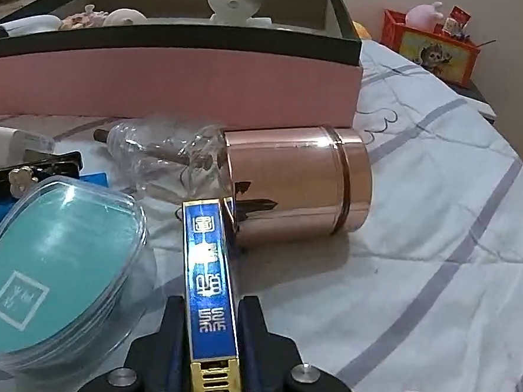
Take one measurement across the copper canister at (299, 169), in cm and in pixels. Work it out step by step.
True span ~ 4.0 cm
Edge pixels: (295, 128), (307, 238)
Span in pixels = sqrt((307 - 295)**2 + (238 - 128)**2) = 111 px
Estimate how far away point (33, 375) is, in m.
0.102
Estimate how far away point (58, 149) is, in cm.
19.2
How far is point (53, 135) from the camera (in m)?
0.203
